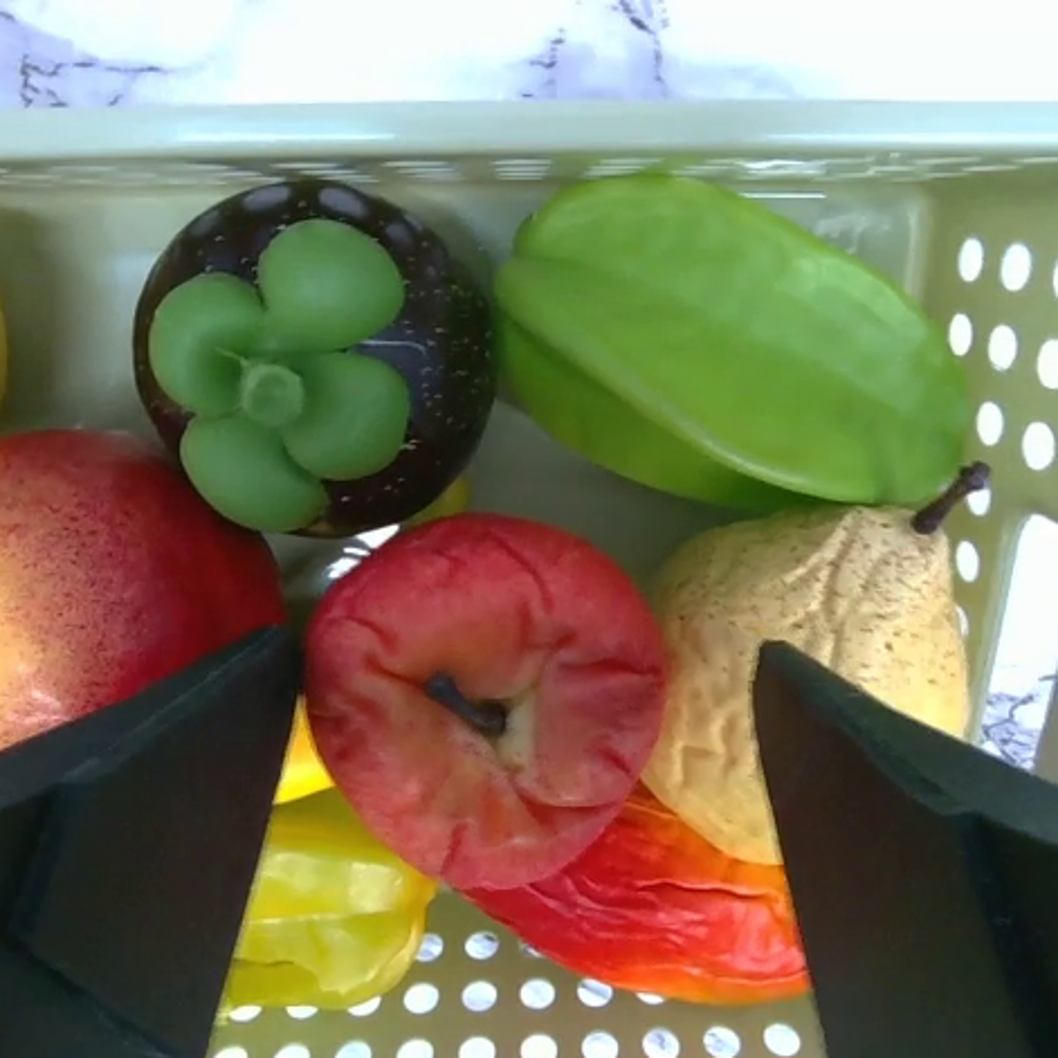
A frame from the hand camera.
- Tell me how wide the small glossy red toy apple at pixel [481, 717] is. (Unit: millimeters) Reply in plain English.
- It measures about 57 mm.
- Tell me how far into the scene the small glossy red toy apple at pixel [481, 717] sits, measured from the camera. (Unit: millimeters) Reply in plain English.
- I'd say 141 mm.
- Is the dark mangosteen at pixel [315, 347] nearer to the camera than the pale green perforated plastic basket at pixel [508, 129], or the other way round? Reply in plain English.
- The pale green perforated plastic basket is nearer.
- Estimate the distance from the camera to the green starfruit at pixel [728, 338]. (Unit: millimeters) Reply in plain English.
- Maybe 155 mm.
